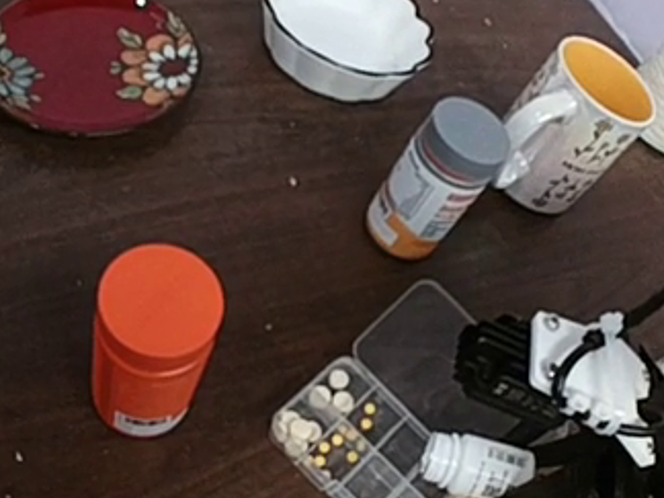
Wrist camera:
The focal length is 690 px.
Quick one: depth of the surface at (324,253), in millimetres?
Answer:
445 mm
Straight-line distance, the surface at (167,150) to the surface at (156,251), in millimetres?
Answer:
184 mm
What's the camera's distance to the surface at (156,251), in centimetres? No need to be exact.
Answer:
28 cm
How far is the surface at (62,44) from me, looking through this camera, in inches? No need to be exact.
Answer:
18 in
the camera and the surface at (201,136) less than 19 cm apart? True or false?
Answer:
False
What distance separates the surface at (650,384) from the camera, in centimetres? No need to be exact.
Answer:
30 cm
